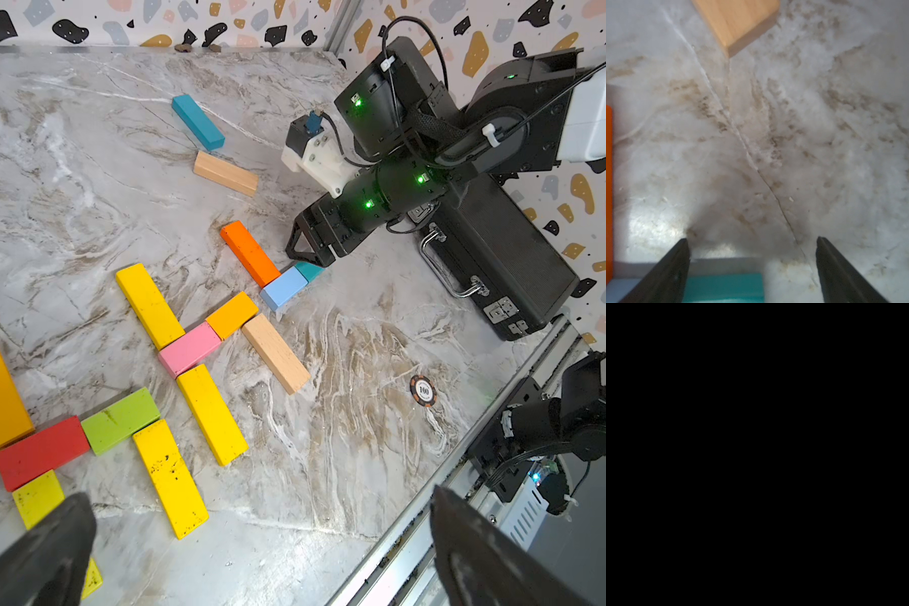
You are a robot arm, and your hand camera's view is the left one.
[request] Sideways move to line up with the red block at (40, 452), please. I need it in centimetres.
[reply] 17.4 to the left
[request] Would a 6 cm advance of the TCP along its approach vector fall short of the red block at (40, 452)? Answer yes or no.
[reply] yes
